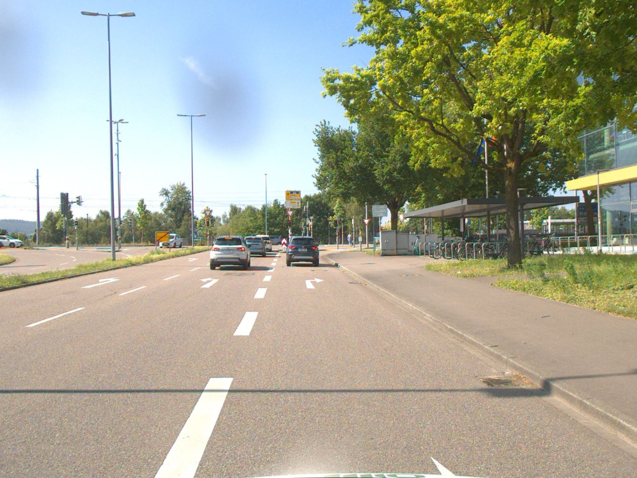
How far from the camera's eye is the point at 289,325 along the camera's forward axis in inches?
450

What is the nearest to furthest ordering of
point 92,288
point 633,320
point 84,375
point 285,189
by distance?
point 84,375 < point 633,320 < point 92,288 < point 285,189

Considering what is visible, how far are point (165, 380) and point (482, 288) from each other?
463 inches

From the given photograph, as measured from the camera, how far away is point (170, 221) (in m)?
46.6

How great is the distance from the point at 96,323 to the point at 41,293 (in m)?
7.23

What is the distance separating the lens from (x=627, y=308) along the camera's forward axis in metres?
11.0

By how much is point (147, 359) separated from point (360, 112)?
1514 cm

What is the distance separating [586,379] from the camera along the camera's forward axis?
643cm

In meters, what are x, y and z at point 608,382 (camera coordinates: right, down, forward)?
(2.89, 1.36, 6.31)

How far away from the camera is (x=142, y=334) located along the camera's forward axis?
1023 centimetres

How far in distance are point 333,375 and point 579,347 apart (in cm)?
329

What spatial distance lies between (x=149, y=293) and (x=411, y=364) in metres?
11.2

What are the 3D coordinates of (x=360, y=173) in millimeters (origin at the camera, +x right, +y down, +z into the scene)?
(2931, -4290, 44445)

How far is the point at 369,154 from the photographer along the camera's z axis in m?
43.5

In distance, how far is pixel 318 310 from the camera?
1393 centimetres

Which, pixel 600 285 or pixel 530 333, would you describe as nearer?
pixel 530 333

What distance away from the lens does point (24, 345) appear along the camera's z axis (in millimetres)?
9392

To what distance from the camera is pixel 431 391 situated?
21.3 feet

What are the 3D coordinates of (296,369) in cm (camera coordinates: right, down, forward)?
(-25, 147, 761)

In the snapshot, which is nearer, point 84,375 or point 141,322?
point 84,375

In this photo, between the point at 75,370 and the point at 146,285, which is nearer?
the point at 75,370

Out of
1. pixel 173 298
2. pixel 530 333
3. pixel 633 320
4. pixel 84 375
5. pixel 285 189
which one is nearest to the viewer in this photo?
pixel 84 375

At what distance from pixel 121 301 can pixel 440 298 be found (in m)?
7.62
